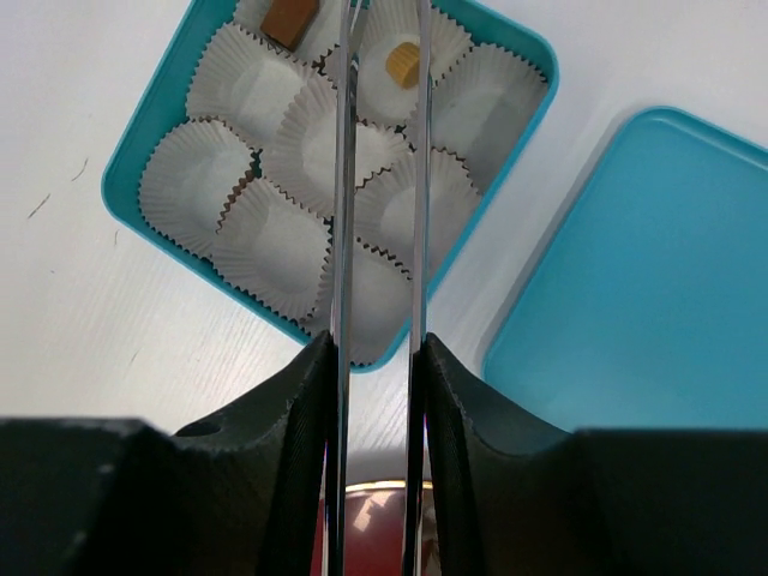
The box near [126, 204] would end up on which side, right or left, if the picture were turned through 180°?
Right
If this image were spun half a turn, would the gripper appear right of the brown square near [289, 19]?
No
